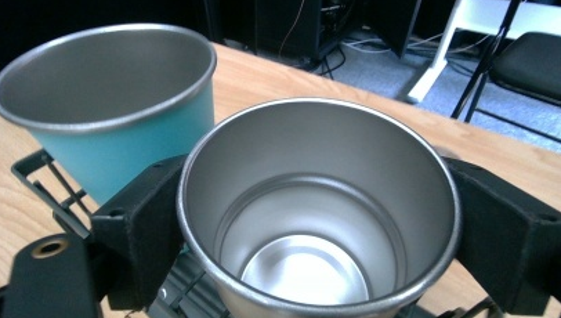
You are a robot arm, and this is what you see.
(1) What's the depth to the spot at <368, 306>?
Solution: About 5.8 cm
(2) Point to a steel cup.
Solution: <319, 221>
